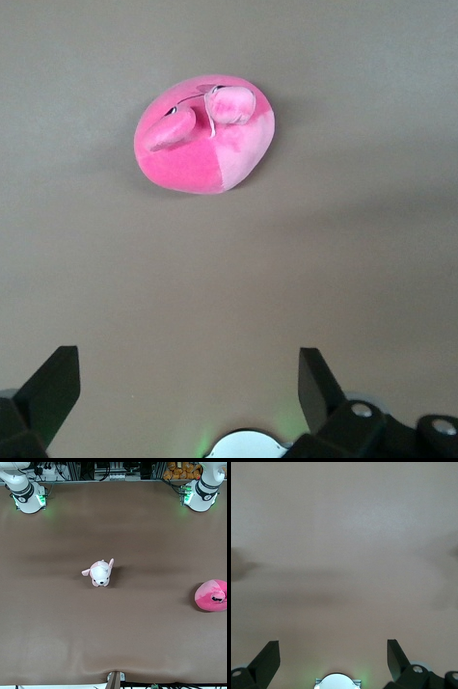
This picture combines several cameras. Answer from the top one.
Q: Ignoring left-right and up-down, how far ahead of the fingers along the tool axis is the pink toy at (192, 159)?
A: Something like 26.5 centimetres.
